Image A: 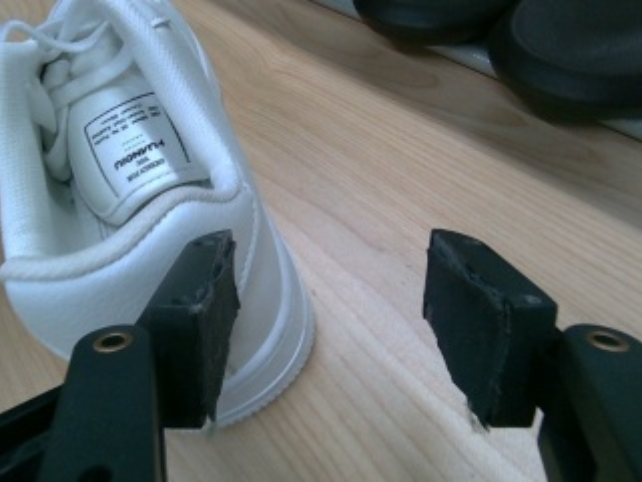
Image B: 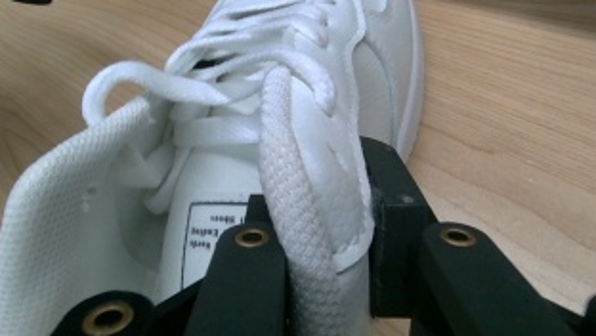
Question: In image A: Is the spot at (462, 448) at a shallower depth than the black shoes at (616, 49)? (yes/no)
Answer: Yes.

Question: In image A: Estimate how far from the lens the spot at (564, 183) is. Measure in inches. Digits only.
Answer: 7.5

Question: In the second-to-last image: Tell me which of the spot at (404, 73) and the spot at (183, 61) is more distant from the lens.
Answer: spot at (404, 73)

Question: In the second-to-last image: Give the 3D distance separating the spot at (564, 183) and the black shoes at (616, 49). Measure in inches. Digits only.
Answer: 2.1

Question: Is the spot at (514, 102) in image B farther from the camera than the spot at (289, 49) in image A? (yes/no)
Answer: No.

